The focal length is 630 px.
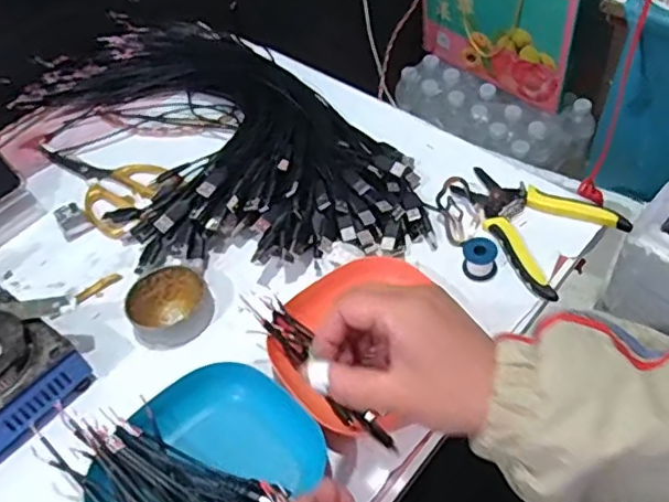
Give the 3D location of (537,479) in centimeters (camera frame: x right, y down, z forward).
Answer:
(10.7, 12.0, 32.6)

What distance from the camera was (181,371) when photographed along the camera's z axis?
50.6 cm

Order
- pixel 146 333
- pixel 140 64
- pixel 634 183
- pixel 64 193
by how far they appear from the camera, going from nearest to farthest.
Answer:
1. pixel 146 333
2. pixel 64 193
3. pixel 140 64
4. pixel 634 183

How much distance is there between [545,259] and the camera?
21.61 inches

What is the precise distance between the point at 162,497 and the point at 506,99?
918 mm

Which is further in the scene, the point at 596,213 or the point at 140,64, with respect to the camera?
the point at 140,64

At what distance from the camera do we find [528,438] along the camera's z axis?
0.321 metres

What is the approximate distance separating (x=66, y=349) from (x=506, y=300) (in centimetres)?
34.1

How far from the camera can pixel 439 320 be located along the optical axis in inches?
13.41

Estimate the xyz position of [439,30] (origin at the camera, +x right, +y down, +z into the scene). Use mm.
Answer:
(197, -415, 1161)

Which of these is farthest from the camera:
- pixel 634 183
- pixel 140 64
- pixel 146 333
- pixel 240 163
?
pixel 634 183

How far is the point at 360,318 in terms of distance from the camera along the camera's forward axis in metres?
0.356

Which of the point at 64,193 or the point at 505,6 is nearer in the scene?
the point at 64,193

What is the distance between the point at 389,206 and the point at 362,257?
0.057m

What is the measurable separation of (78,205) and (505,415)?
481 mm

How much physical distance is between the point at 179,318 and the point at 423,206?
23.4 centimetres

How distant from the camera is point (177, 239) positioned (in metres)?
0.585

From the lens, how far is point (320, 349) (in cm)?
36.7

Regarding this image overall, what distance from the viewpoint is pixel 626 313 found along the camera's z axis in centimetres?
63.9

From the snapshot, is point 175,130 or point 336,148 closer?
point 336,148

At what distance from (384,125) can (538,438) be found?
1.422ft

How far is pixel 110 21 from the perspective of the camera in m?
0.772

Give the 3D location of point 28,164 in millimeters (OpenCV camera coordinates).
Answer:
(-309, -90, 708)
